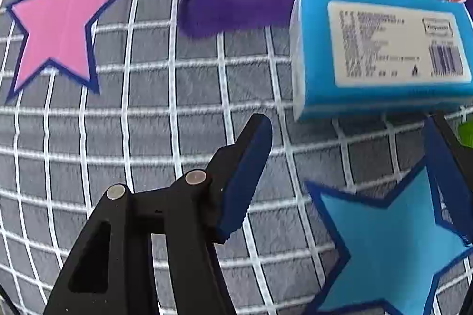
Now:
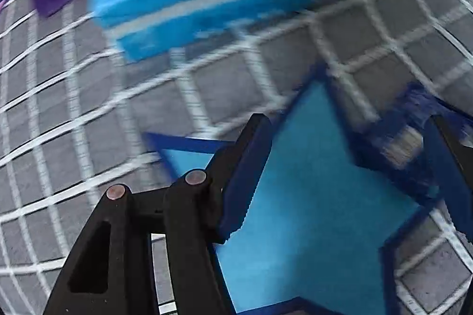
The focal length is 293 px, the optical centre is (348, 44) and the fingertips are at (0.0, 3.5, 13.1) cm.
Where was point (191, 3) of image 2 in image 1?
[374, 104]
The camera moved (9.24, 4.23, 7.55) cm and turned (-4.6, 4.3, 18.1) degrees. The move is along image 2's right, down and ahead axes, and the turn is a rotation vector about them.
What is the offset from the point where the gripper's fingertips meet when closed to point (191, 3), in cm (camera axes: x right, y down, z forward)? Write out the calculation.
In image 1: (374, 104)
Lens distortion: too large to triangulate
Estimated depth ≈ 13.4 cm
Right of the camera ≈ -8.1 cm
Down from the camera ≈ -2.1 cm
Offset = (right, down, depth) - fingertips = (-8.1, -2.1, 13.4) - (0.0, 3.5, 13.1) = (-8.1, -5.6, 0.3) cm
If I closed now, would that point be between the fingertips? no
